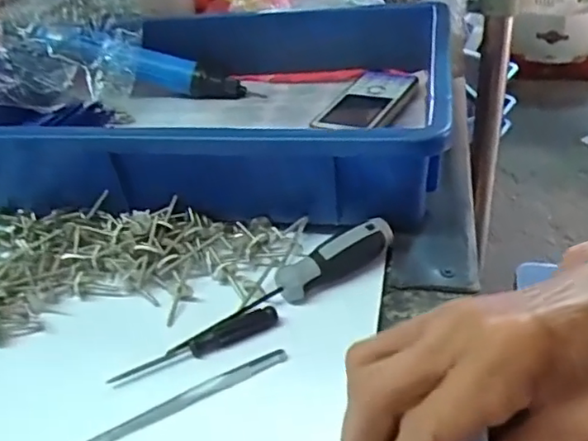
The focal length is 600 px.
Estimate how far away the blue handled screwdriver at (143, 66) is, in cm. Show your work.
Edges: (37, 29), (245, 96)
True size across the view ≈ 21.7 cm
Apparent size = √((245 - 37)² + (96 - 29)²) = 219 px
Depth = focal length × true size / apparent size = 600 × 21.7 / 219 = 59.5 cm
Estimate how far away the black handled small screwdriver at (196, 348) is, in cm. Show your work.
Edges: (107, 383), (277, 311)
True size across the view ≈ 9.9 cm
Apparent size = √((277 - 107)² + (383 - 311)²) = 185 px
Depth = focal length × true size / apparent size = 600 × 9.9 / 185 = 32.1 cm
